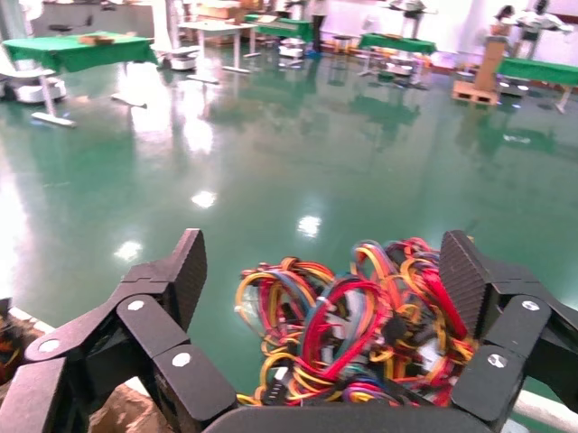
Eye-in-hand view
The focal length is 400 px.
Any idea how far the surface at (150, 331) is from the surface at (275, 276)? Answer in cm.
About 25.2 centimetres
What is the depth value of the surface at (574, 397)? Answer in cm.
About 9.5 centimetres
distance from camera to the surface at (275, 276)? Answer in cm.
About 34.1 centimetres
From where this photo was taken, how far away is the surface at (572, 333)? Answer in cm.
About 9.4 centimetres
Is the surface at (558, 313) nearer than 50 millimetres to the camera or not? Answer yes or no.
No
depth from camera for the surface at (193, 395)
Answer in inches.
About 2.9 inches
